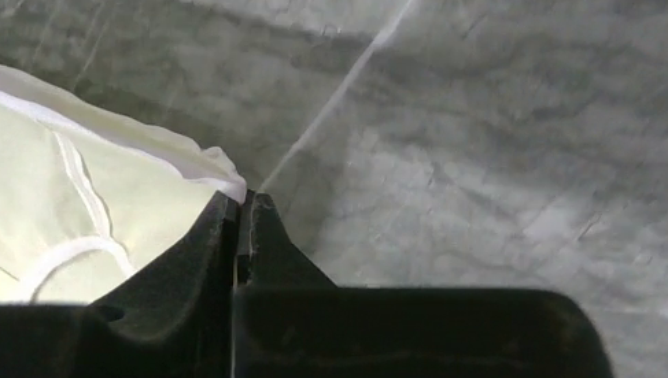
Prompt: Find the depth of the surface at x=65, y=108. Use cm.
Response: Depth: 19.4cm.

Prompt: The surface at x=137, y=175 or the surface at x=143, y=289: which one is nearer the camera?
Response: It's the surface at x=143, y=289.

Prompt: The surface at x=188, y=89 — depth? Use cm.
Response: Estimated at 18.9cm.

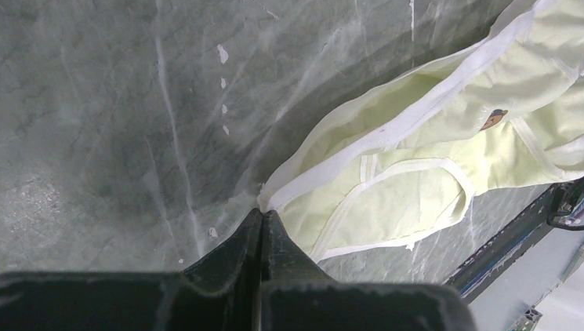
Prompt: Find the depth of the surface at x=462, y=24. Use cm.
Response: Depth: 19.8cm.

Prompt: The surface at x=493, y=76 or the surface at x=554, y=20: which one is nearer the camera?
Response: It's the surface at x=493, y=76.

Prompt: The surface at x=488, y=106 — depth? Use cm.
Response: Estimated at 18.7cm.

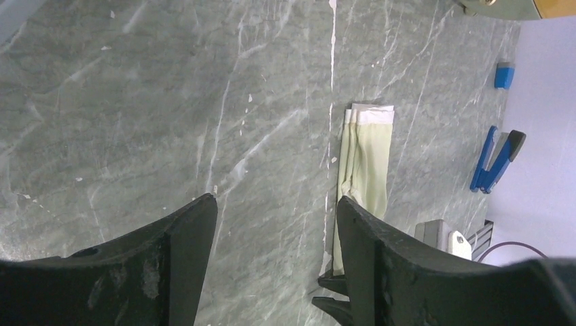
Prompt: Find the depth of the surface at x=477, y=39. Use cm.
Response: Depth: 51.3cm.

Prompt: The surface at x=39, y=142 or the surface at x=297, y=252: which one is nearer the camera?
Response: It's the surface at x=39, y=142.

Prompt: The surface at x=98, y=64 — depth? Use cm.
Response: Estimated at 18.0cm.

